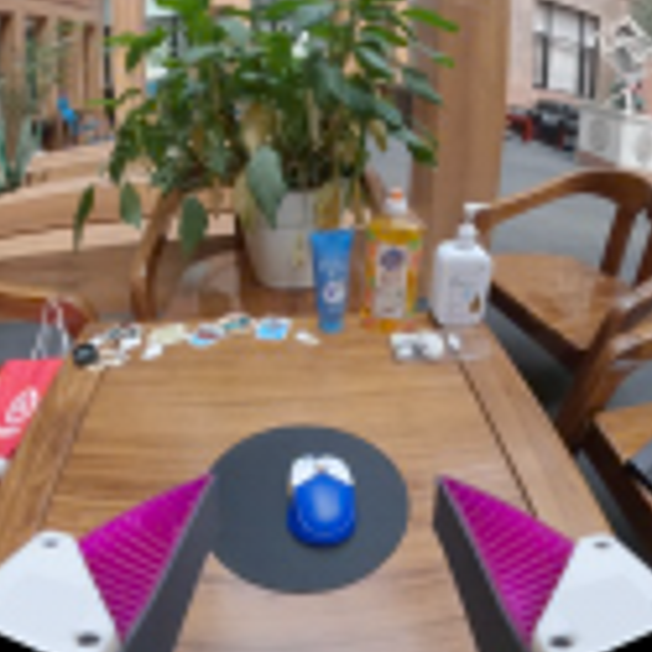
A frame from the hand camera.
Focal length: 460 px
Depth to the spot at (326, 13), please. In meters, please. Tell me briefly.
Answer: The spot at (326, 13) sits 0.774 m from the camera.
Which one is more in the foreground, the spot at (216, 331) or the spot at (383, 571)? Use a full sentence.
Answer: Between the spot at (216, 331) and the spot at (383, 571), the lens is nearest to the spot at (383, 571).
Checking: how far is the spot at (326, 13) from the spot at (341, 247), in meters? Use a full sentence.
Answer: The Euclidean distance from the spot at (326, 13) to the spot at (341, 247) measures 0.539 m.
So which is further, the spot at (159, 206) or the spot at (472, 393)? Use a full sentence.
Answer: Of the two, the spot at (159, 206) and the spot at (472, 393), the farther is the spot at (159, 206).
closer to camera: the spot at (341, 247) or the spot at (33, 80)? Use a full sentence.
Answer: Weighing the spot at (341, 247) against the spot at (33, 80) for camera distance, the nearer is the spot at (341, 247).
